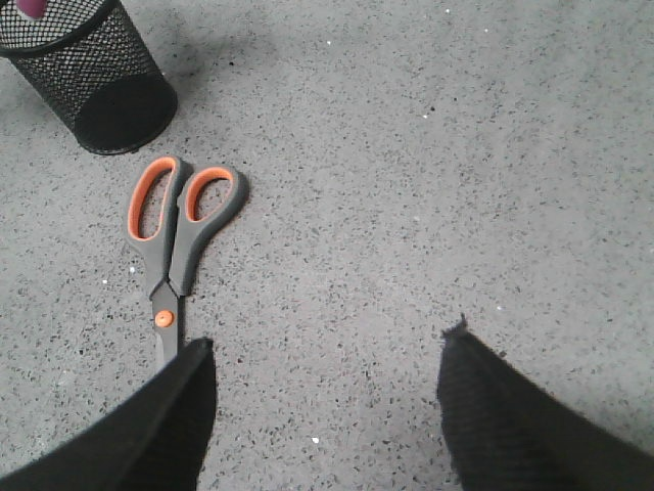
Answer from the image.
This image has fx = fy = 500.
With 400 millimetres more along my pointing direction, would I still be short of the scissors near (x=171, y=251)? no
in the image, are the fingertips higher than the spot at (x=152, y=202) no
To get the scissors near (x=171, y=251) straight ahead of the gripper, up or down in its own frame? down
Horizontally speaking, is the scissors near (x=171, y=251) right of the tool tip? no
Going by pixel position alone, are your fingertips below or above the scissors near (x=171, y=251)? below
